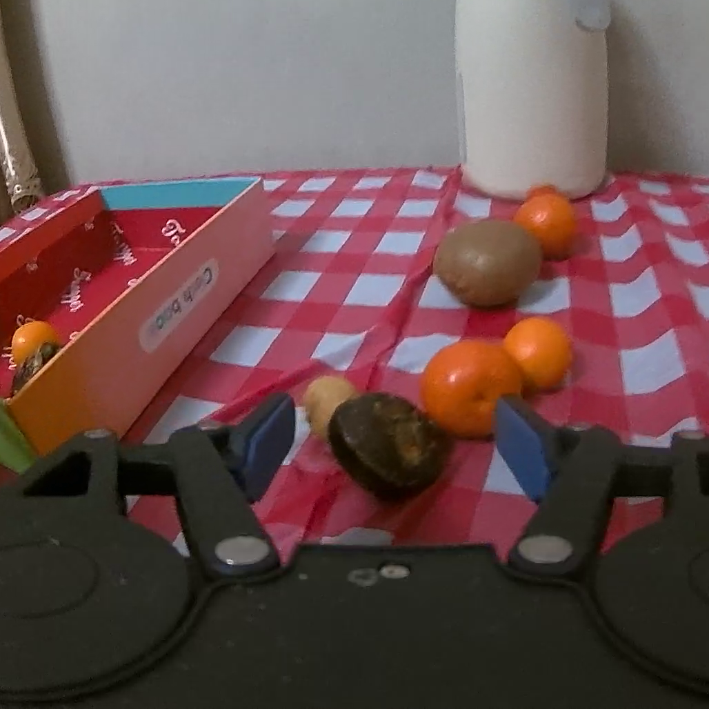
> The gripper is over the dark wrinkled fruit near column 392, row 452 and must go to the white thermos jug. Which way across the image should it move, right or left? Format: JSON
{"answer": "right"}
> If this photo were printed on thin paper and viewed from the printed side, on which side would the kiwi be: left or right? Format: JSON
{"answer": "right"}
> A vertical line sweeps across the photo from right to left. Which does it reach last, the white thermos jug or the dark wrinkled fruit near column 392, row 452? Format: JSON
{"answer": "the dark wrinkled fruit"}
> If you spun the picture half a turn, which of the white thermos jug or the dark wrinkled fruit near column 392, row 452 would sit lower in the frame? Format: JSON
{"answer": "the white thermos jug"}
